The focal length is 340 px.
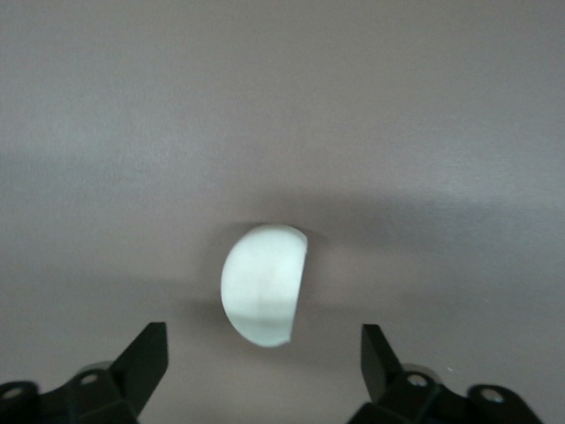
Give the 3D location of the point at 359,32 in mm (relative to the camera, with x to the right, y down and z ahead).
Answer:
(44, -107, 199)

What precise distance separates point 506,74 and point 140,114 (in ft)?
0.720

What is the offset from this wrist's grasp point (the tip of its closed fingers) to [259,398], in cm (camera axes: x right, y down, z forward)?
(-0.7, 5.5, 5.5)

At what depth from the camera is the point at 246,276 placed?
18.5cm

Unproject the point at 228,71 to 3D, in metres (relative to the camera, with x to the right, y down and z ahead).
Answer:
(-0.033, -0.084, 0.198)

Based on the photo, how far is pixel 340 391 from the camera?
0.723 ft

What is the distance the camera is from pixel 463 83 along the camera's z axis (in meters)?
0.204

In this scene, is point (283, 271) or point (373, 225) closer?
point (283, 271)

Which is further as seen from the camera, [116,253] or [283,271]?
[116,253]

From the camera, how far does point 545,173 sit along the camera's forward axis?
0.694 feet

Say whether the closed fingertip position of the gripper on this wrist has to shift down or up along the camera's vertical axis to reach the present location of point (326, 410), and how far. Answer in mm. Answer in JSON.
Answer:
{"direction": "down", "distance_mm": 64}

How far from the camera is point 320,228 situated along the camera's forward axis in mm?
210

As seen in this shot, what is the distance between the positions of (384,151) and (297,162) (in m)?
0.053

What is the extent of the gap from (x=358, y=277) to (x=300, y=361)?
0.215ft

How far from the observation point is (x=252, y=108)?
7.90 inches

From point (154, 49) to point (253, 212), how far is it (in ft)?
0.361

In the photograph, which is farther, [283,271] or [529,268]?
[529,268]

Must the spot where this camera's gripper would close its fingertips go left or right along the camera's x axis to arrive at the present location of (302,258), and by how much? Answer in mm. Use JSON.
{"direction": "right", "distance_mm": 20}

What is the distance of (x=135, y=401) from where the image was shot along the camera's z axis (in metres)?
0.121

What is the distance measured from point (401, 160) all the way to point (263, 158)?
0.083 meters

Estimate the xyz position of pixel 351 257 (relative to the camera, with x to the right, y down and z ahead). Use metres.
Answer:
(0.041, 0.026, 0.212)

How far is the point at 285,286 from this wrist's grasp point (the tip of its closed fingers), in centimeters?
3.4

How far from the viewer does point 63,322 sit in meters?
0.209

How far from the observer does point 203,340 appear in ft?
0.702

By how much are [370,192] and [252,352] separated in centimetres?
12.5
